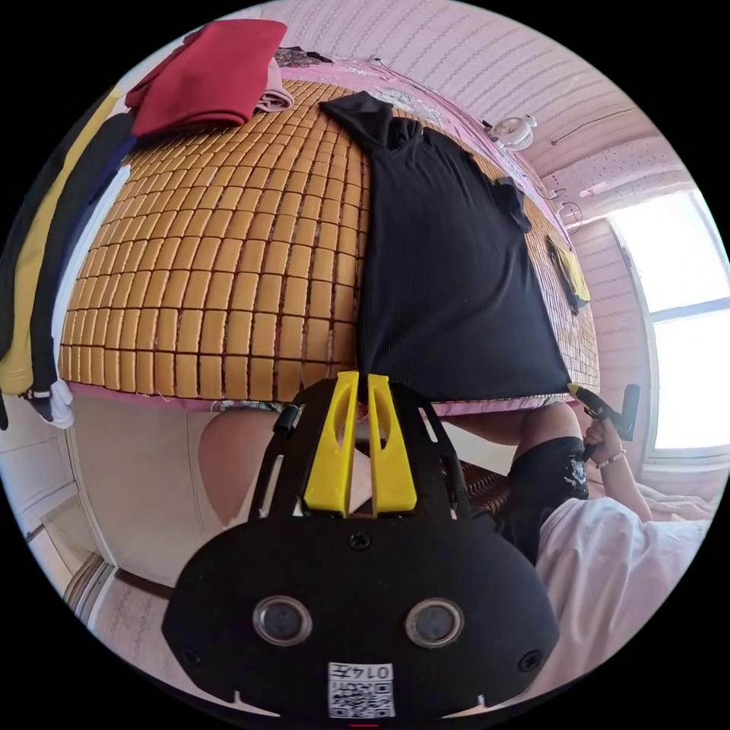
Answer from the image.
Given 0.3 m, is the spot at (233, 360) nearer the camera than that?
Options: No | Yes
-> Yes
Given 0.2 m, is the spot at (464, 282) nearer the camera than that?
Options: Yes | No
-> No
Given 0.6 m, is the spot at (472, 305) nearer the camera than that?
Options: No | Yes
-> Yes
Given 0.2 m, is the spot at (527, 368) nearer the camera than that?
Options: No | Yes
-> No
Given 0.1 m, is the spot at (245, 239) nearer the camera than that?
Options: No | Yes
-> No
